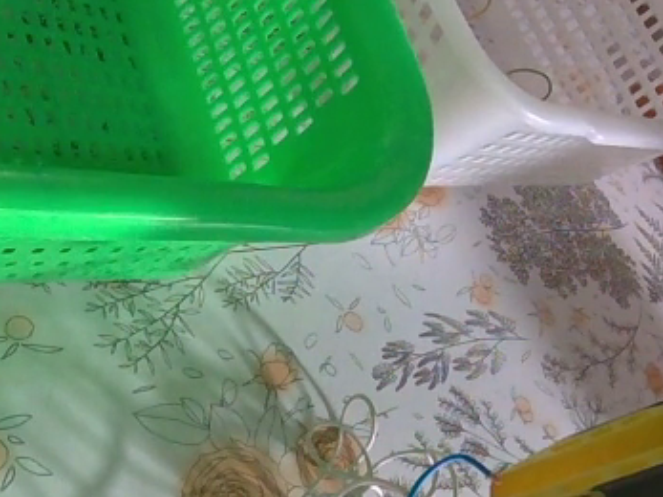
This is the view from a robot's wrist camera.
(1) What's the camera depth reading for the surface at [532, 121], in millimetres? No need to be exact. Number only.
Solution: 276
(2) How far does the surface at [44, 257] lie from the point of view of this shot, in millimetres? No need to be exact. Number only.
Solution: 213
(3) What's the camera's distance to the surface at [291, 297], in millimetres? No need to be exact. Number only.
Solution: 306
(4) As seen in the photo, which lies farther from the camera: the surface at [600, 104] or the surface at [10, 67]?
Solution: surface at [600, 104]
